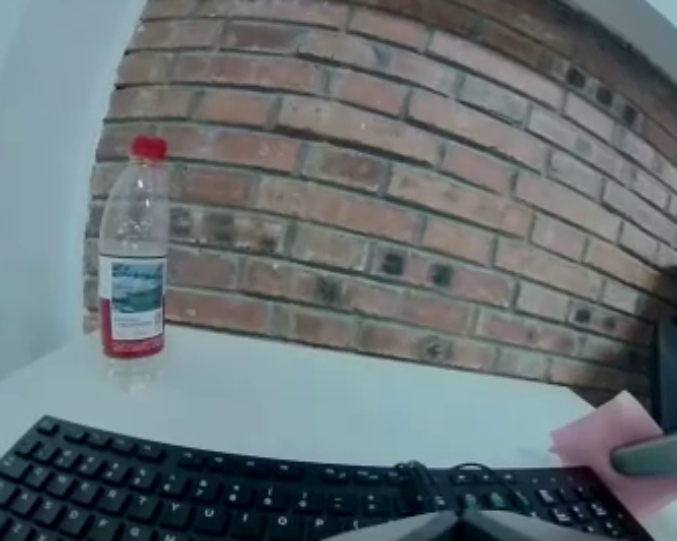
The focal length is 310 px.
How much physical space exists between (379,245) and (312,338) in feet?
0.576

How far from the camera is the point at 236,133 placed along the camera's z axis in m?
0.479

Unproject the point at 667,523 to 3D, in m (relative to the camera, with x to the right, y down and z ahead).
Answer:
(0.270, 0.205, 0.096)

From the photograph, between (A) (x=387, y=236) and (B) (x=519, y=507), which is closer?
(B) (x=519, y=507)

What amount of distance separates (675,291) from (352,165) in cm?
72.2

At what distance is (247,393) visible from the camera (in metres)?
0.314

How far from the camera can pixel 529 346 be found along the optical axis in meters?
0.458

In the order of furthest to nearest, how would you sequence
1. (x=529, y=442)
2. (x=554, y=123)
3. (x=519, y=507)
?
(x=554, y=123), (x=529, y=442), (x=519, y=507)

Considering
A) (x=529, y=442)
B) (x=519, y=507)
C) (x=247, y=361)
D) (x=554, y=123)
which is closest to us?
(x=519, y=507)

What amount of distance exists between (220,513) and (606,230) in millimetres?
659

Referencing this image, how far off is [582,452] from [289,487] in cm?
23.9

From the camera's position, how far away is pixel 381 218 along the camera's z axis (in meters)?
0.469

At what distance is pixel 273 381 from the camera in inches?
13.75

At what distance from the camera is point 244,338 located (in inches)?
19.06

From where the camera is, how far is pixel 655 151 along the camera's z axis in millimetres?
417

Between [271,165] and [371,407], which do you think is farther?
[271,165]

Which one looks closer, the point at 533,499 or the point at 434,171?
the point at 533,499

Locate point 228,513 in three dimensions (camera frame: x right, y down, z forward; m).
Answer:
(-0.066, 0.116, 0.131)

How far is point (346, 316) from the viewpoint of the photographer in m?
0.480

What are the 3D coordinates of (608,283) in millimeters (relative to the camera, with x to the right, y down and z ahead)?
(496, -9, 438)

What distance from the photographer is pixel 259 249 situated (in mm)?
485

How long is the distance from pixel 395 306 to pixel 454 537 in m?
0.409

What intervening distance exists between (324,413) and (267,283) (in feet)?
0.812
